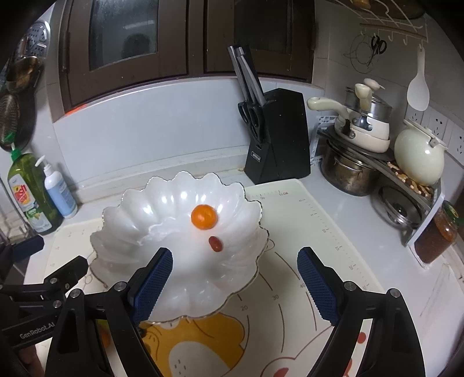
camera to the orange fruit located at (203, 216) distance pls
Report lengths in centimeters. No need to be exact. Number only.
31
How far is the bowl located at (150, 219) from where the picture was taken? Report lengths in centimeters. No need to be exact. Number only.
33
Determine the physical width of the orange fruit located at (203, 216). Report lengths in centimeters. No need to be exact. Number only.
5
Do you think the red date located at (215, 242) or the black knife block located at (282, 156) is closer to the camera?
red date
